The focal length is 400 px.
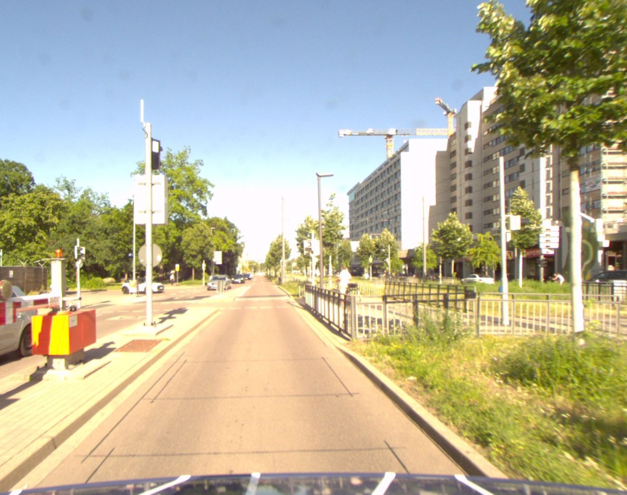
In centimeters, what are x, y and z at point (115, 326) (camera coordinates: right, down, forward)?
(-662, 259, 1212)

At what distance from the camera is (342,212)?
26.0 m

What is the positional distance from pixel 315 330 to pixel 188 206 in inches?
2098

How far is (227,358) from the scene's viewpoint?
7.36 metres

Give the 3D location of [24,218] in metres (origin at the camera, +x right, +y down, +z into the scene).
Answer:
(-22.58, -2.31, 27.99)

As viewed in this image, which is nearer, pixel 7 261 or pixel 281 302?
pixel 281 302

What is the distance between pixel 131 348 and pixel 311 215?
27906mm

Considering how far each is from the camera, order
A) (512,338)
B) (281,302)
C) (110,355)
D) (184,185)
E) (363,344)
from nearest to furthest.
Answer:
(110,355), (363,344), (512,338), (281,302), (184,185)

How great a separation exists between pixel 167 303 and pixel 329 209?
11.6 meters

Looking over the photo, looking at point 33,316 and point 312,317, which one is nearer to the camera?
point 33,316

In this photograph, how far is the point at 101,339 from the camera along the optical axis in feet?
31.6

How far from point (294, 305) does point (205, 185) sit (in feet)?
151

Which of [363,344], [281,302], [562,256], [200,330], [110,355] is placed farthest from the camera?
[562,256]

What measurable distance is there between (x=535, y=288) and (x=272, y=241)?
160 feet

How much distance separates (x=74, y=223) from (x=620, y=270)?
6514cm

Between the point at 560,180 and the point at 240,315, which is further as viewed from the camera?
the point at 560,180

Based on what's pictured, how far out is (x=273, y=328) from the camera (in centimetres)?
1106

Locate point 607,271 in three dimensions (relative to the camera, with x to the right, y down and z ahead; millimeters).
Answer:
(33972, 3144, 53119)

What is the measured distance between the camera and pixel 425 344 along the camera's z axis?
7228 millimetres

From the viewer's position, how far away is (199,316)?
13482 millimetres

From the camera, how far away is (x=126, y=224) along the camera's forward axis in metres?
48.1

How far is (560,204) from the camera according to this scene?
6979cm

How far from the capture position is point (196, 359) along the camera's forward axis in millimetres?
7255
